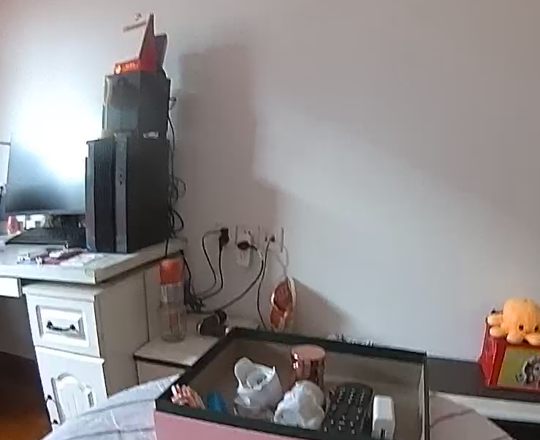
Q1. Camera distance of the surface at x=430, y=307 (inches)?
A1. 56.1 in.

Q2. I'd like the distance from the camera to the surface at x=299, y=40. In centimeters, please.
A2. 149.8 cm.

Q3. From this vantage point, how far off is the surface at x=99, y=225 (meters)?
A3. 1.367 m.

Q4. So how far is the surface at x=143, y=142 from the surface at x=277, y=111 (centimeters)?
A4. 45.7 cm.

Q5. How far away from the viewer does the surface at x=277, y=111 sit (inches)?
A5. 60.4 in.

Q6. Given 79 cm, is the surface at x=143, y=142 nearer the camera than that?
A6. No.

